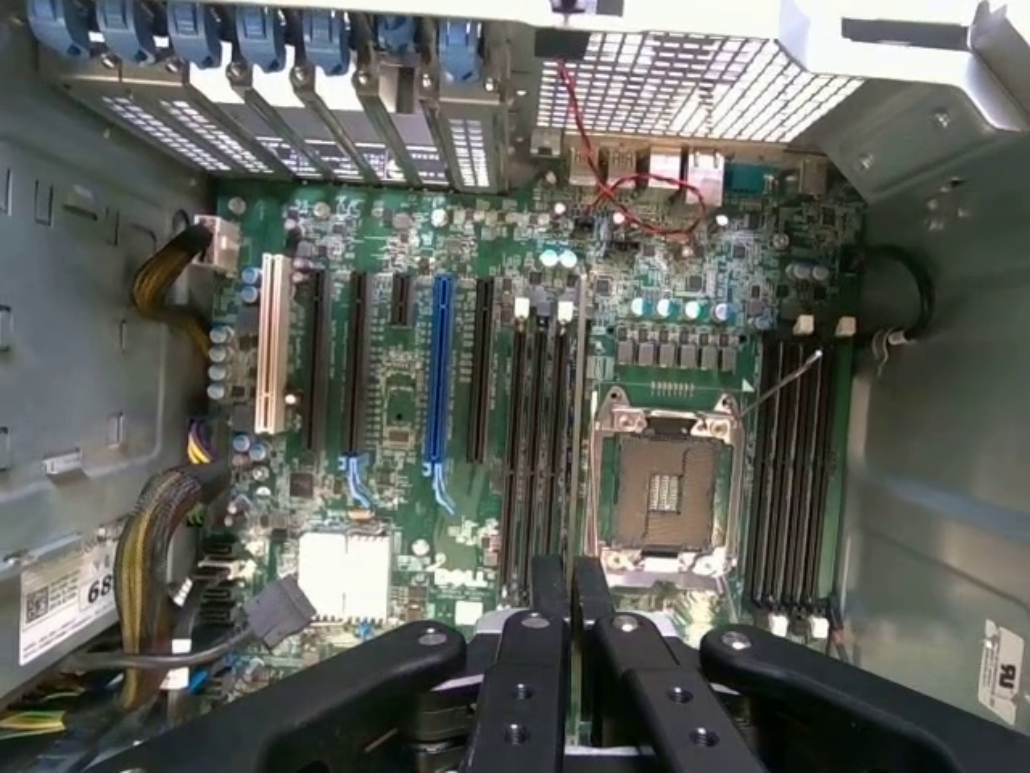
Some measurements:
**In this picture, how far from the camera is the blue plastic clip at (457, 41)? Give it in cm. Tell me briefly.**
18.7 centimetres or so.

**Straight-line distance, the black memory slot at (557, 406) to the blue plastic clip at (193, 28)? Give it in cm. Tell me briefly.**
Approximately 20.8 centimetres.

